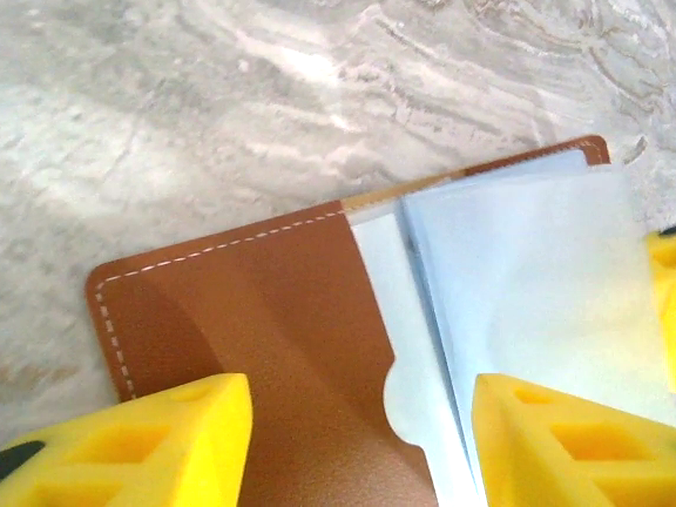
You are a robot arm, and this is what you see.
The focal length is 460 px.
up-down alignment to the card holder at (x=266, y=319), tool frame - 0.8 cm up
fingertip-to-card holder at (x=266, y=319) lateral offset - 2.1 cm to the left
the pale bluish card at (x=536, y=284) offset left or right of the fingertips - 5.5 cm to the right
